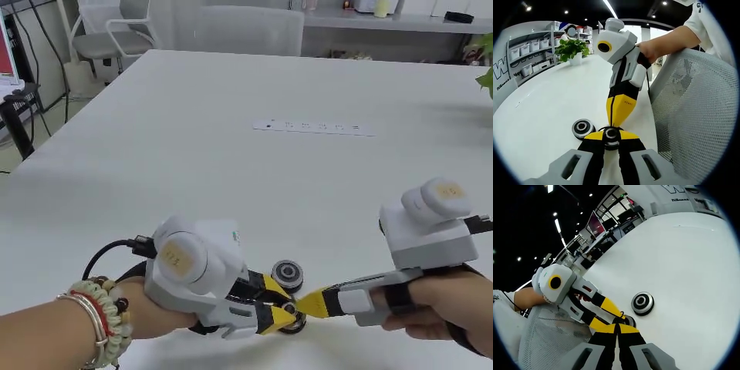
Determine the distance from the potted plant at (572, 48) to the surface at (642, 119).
About 78.1 cm apart.
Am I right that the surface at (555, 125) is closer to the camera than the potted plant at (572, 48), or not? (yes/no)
yes
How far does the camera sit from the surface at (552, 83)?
Somewhere near 36.4 cm.
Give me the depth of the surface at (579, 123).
The camera is 13.2 cm from the surface at (579, 123).
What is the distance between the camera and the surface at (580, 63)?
About 74.6 cm from the camera.
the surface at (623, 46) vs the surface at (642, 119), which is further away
I'd go with the surface at (642, 119).
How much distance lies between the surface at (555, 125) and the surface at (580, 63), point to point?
About 74.7 cm apart.
